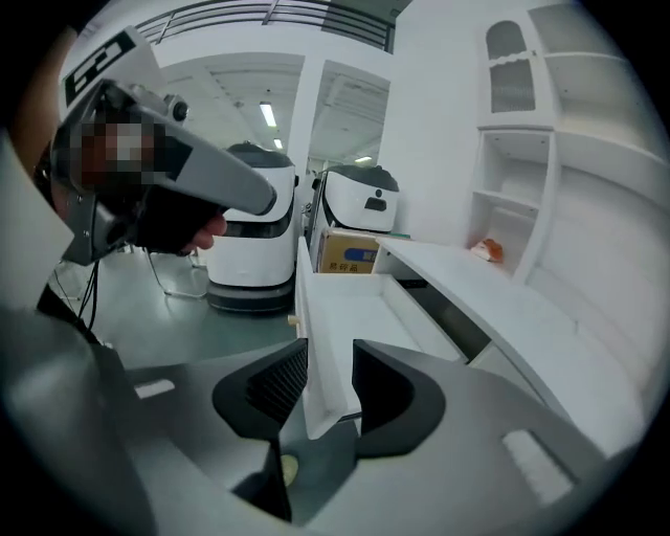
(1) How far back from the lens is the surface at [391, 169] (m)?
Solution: 1.329 meters
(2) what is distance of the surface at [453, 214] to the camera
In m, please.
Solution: 0.734 meters
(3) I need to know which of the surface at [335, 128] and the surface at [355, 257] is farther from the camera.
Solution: The surface at [335, 128]
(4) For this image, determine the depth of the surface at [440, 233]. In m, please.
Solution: 0.833 meters
